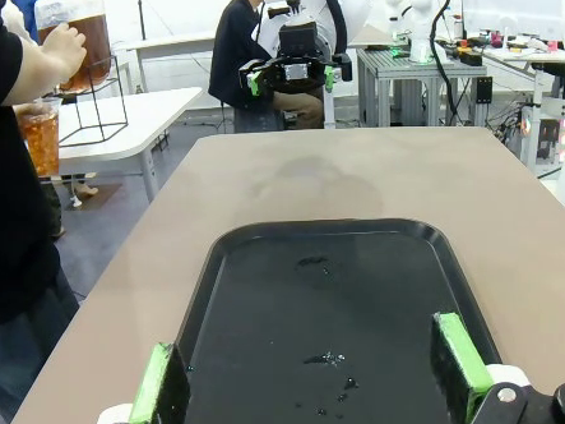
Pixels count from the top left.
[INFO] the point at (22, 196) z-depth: 0.536 metres
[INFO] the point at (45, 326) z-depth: 0.592 metres
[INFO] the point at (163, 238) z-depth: 0.575 metres
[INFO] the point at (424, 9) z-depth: 2.348 metres
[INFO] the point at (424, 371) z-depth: 0.350 metres
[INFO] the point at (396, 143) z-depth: 0.833 metres
